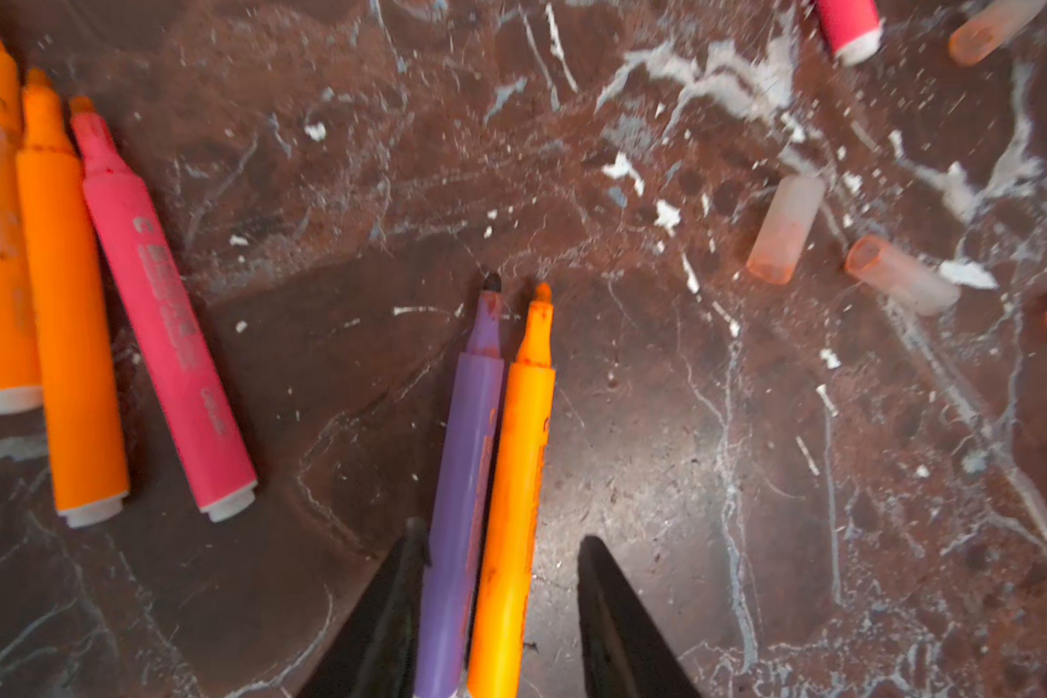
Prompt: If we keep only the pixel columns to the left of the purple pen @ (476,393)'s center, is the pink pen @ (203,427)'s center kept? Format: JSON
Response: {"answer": "yes"}

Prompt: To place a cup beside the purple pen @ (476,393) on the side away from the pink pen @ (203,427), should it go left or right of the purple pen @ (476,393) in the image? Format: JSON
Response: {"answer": "right"}

